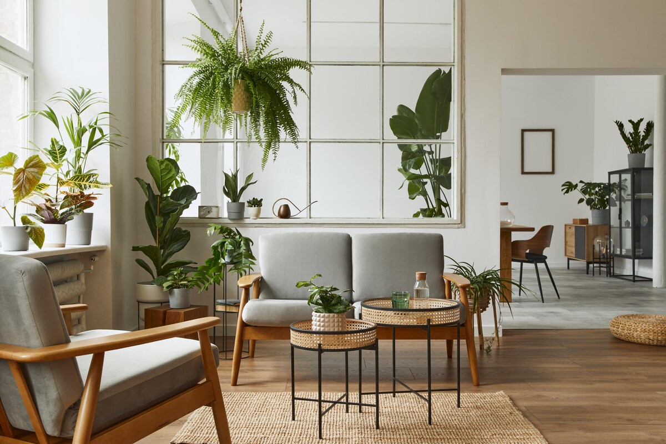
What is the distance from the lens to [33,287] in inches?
59.8

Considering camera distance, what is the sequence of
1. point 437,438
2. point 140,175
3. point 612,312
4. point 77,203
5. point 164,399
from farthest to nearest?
point 612,312 > point 140,175 > point 77,203 > point 437,438 > point 164,399

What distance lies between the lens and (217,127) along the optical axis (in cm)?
458

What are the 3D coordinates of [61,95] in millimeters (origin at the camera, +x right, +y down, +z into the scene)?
(-1857, -867, 3840)

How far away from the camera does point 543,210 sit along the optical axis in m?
10.2

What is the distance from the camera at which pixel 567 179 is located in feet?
33.4

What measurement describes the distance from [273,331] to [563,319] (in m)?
3.12

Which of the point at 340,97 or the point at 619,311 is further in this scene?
the point at 619,311

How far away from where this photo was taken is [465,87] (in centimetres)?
449

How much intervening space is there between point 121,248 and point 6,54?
1.47 m

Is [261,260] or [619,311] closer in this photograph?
[261,260]

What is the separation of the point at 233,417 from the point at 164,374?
852 millimetres

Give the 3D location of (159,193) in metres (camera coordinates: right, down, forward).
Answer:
(-1.29, -0.21, 4.19)

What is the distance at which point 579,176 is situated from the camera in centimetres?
1016

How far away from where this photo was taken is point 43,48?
3820 millimetres

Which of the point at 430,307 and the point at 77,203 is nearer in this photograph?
the point at 430,307

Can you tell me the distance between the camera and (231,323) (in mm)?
4582

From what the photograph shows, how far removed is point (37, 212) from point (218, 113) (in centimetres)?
124

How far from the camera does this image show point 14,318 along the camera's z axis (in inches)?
60.8

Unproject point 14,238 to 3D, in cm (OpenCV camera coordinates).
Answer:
(-170, 9, 299)

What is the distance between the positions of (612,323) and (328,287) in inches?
113

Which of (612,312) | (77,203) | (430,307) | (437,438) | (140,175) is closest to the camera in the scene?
(437,438)

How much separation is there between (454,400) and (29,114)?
3108mm
